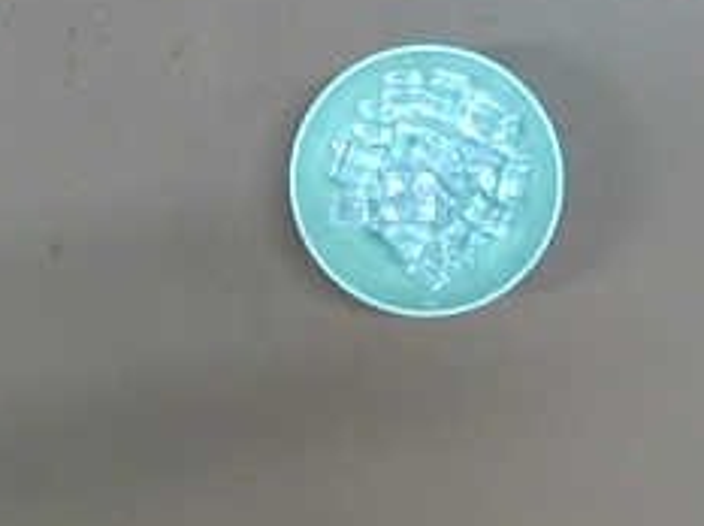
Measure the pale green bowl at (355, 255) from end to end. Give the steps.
True size ≈ 13.7 cm
Opposite edges: (291, 181), (563, 181)
Size in pixels = 563 - 291 = 272 px
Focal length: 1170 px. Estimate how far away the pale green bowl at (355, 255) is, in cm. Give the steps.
Distance from the camera = focal length × true size / size in pixels = 1170 × 13.7 / 272 = 58.9 cm
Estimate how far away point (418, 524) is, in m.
0.65
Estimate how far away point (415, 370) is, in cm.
63.6
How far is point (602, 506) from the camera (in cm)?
64.6
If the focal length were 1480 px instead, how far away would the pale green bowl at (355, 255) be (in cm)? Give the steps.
Distance from the camera = focal length × true size / size in pixels = 1480 × 13.7 / 272 = 74.5 cm
